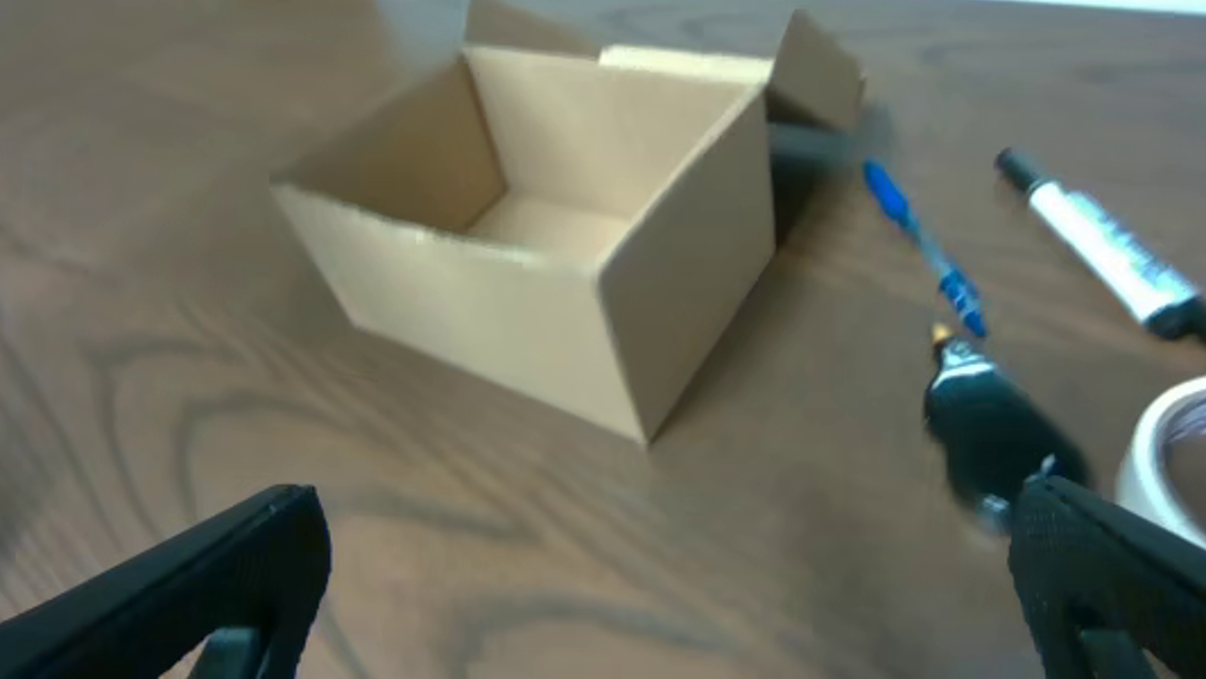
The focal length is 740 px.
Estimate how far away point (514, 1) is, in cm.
74.0
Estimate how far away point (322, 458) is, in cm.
33.6
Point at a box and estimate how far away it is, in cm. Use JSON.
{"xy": [528, 216], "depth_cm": 45.3}
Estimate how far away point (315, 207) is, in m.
0.320
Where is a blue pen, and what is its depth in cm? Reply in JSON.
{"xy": [962, 295], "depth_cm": 33.3}
